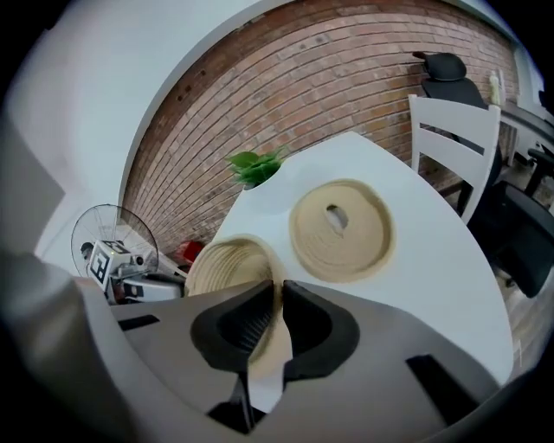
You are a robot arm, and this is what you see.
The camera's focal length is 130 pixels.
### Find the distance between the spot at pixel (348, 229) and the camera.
18.9 centimetres

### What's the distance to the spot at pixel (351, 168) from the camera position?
32.2 centimetres

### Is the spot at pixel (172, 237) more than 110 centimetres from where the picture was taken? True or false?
true

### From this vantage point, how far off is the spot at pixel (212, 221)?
113.5 centimetres

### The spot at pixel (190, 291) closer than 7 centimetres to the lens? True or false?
false

